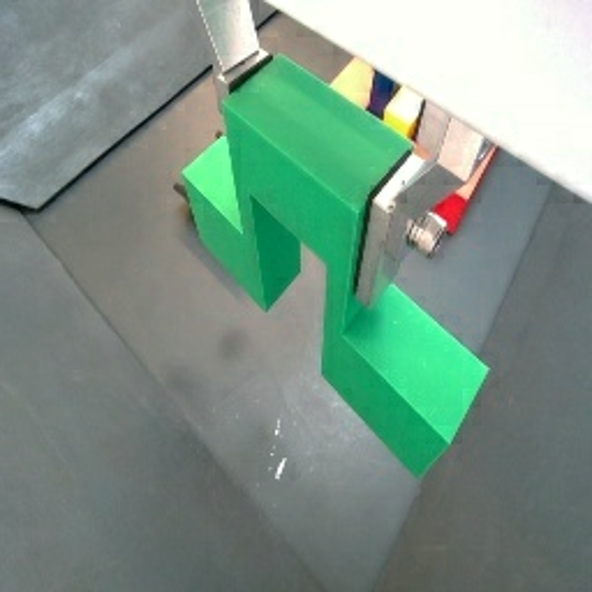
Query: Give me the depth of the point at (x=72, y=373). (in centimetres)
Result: Approximately 34.1 cm.
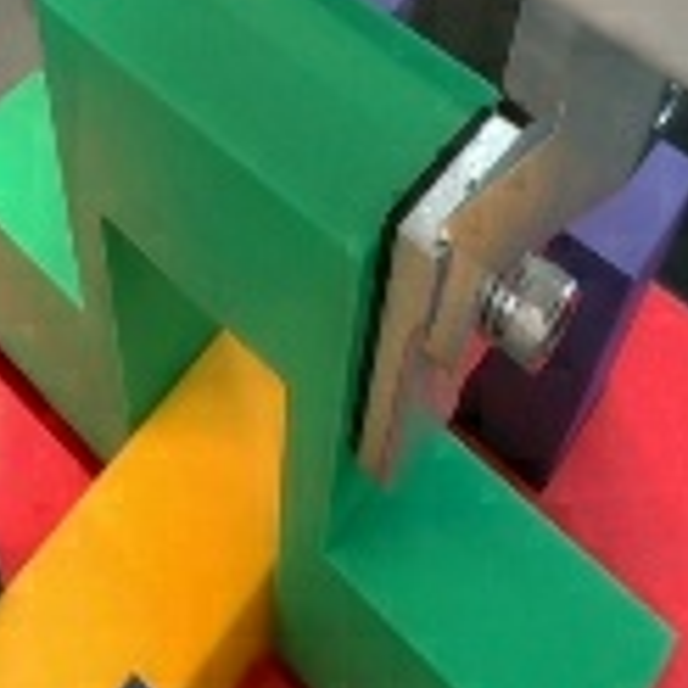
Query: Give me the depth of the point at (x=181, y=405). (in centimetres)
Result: Approximately 18.4 cm.
